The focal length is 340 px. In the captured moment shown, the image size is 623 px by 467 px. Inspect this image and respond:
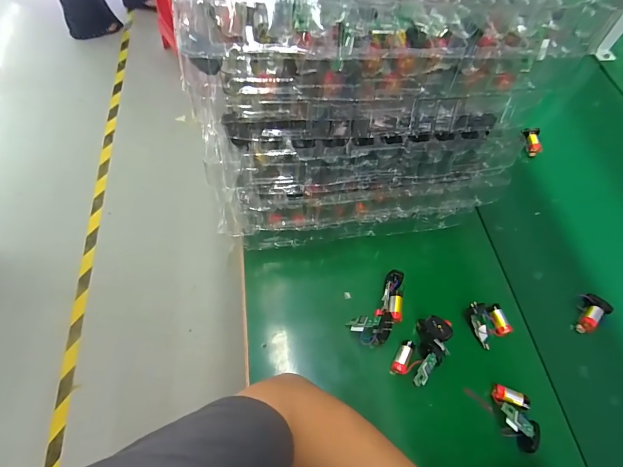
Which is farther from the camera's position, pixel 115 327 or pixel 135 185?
pixel 135 185

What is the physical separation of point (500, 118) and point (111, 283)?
1199mm

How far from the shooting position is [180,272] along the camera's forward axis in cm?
114.9

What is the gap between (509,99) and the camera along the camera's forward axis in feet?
1.07

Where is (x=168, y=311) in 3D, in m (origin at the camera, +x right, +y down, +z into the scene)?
(-0.454, 0.253, 1.120)

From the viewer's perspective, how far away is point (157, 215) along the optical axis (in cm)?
120.1

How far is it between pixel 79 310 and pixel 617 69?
1578 millimetres

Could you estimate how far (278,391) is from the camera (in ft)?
0.92

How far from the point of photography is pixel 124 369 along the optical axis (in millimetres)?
1045

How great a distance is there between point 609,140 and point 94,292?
1405 millimetres

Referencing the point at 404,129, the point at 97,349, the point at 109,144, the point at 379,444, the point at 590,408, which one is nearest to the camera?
the point at 379,444

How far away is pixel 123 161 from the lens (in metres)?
1.36

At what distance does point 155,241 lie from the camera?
1.18 meters

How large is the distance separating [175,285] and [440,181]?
98.4cm

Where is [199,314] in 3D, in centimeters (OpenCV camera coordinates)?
(-35.8, 26.6, 112.4)

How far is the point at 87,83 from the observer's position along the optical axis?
6.483 feet

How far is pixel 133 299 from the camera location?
3.653 feet

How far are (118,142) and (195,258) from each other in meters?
0.66

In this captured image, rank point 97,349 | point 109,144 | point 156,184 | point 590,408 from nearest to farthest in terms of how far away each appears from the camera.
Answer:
point 590,408 → point 97,349 → point 156,184 → point 109,144

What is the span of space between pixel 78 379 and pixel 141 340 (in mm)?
183

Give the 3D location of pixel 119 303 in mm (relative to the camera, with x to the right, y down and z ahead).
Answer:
(-598, 224, 1113)

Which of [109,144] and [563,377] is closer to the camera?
[563,377]
